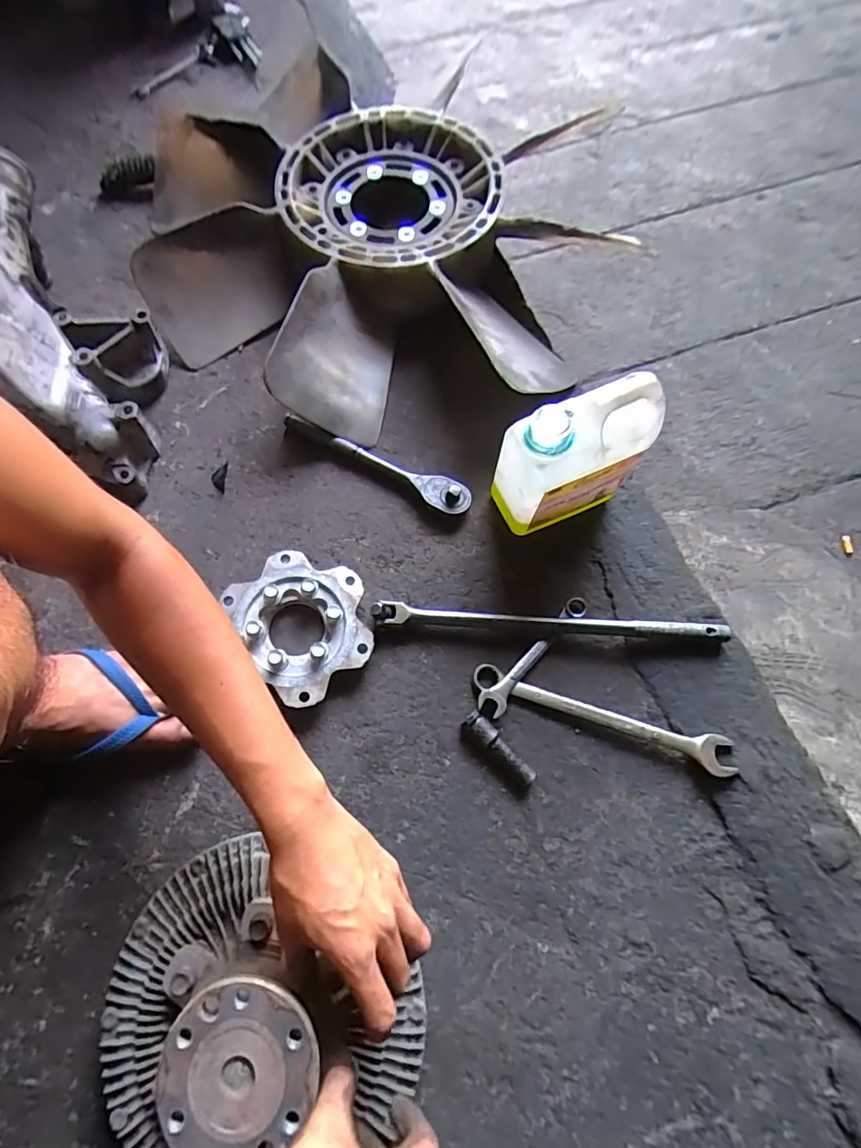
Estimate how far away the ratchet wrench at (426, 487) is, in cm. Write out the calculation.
Edge pixels: (286, 416), (469, 507)
Actual span across the line of sight ~ 24.1 cm
Apparent span = sqrt((469 - 286)**2 + (507 - 416)**2) = 204 px
Focal length ~ 510 px
Distance = focal length * actual span / apparent span = 510 * 24.1 / 204 = 60.2 cm
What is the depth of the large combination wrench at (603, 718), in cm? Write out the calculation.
Edge pixels: (475, 694), (737, 767)
Actual span across the line of sight ~ 26.9 cm
Apparent span = sqrt((737 - 475)**2 + (767 - 694)**2) = 272 px
Distance = focal length * actual span / apparent span = 510 * 26.9 / 272 = 50.4 cm
